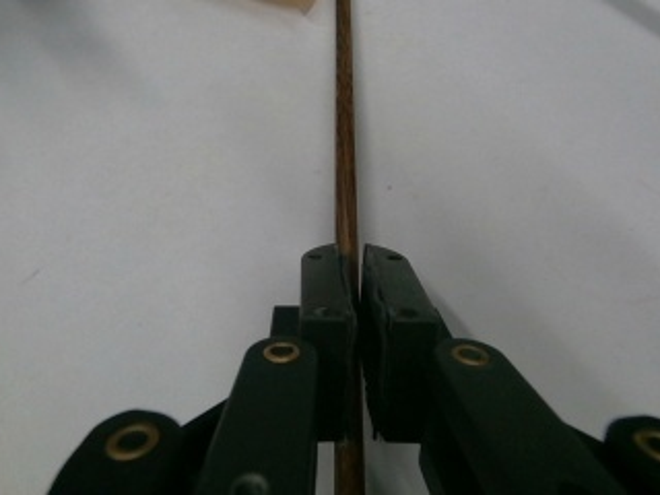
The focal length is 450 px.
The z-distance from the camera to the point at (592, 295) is 11.9 centimeters.
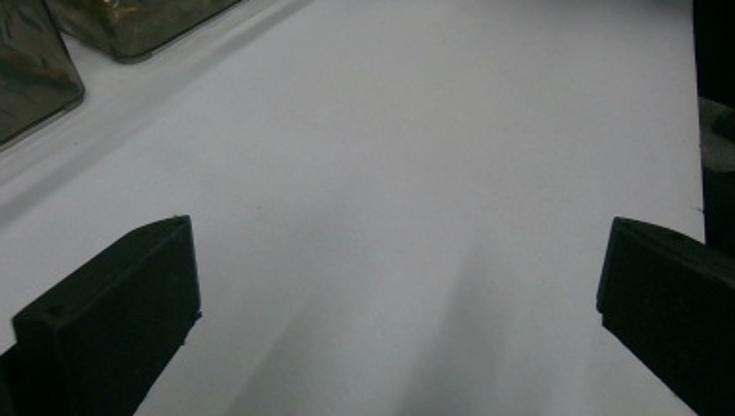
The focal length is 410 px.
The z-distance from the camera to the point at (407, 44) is 23.9 centimeters.
